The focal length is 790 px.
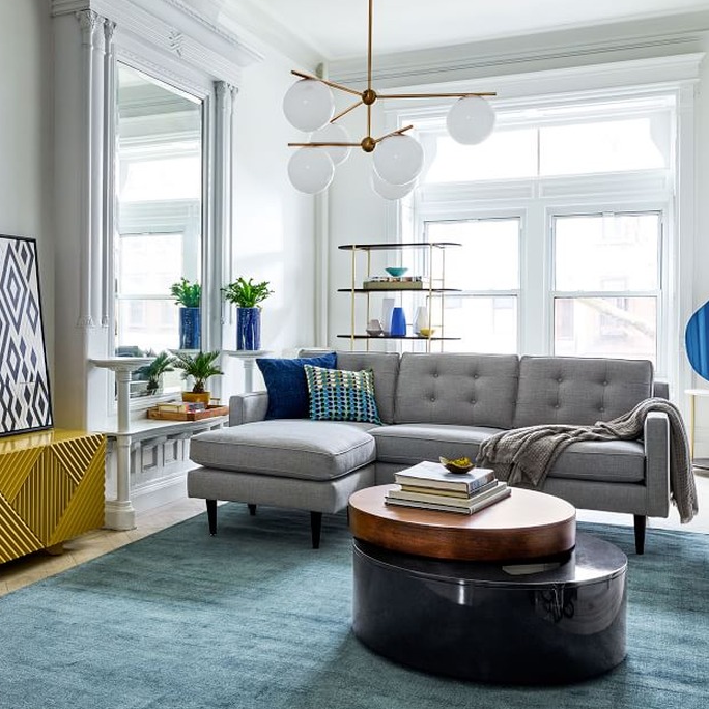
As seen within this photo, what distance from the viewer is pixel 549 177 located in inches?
237

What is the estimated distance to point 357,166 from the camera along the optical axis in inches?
253

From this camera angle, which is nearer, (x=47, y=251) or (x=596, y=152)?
(x=47, y=251)

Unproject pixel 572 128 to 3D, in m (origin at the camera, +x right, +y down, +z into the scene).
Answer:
(1.67, -1.73, 6.00)

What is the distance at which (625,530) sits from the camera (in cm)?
377

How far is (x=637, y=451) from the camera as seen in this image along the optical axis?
3.40 metres

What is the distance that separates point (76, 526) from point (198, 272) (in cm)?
187

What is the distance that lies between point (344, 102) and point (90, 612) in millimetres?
4779

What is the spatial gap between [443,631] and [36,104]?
3.07m

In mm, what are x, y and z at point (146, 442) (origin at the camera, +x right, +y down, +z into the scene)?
(-1112, 469, 4252)

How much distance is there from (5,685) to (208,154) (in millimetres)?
3486

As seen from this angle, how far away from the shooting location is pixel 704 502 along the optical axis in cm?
437

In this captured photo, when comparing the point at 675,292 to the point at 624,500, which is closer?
the point at 624,500

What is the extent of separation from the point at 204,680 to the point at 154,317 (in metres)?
2.60

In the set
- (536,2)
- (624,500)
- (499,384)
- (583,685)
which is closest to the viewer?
(583,685)

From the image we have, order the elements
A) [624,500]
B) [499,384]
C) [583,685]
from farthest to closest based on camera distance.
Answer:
[499,384]
[624,500]
[583,685]

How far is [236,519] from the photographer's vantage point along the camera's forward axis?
3935 mm

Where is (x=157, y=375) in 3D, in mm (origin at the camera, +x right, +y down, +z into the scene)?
(-1112, 120, 4472)

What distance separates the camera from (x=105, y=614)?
2.66 m

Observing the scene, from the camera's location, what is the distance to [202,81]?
15.7ft

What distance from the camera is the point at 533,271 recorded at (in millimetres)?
6114

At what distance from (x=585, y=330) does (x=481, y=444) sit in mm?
2679

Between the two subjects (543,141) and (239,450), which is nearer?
(239,450)
